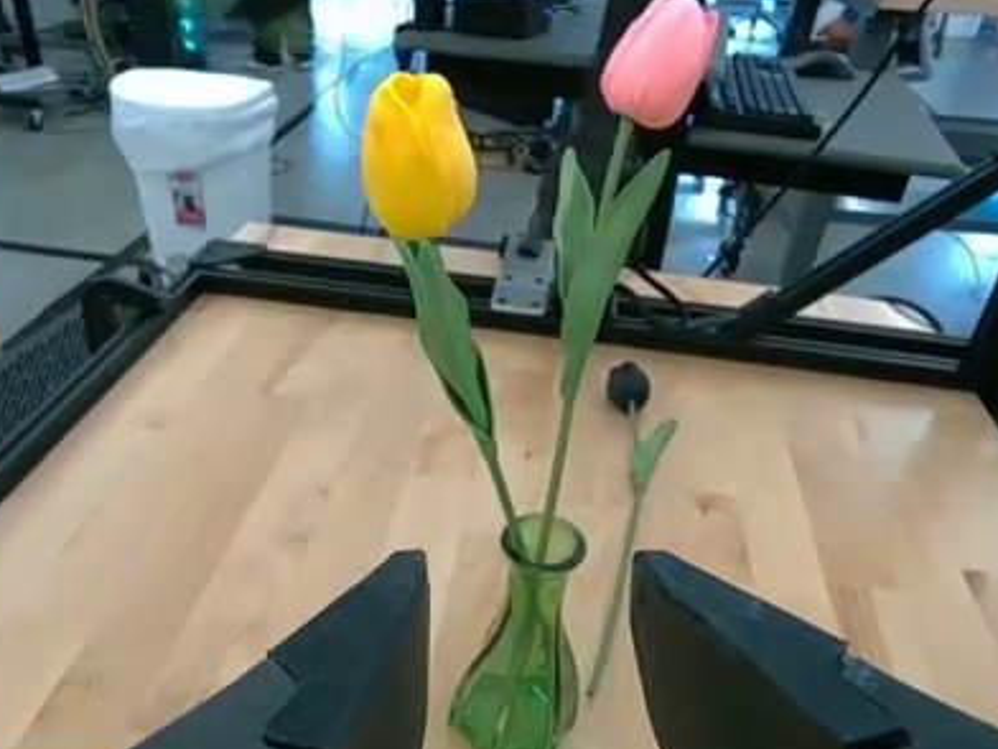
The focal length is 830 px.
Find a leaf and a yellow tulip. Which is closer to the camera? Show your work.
Leaf: pixel (645, 459), depth ≈ 60.7 cm
Yellow tulip: pixel (418, 171), depth ≈ 21.8 cm
Comparison: 21.8 < 60.7
Closer to the camera: yellow tulip
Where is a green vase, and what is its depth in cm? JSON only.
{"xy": [515, 701], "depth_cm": 39.0}
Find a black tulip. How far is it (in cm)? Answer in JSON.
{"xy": [630, 383], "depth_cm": 67.5}
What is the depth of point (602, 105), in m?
0.66
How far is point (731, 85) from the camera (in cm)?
125.9
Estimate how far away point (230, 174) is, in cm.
247.4
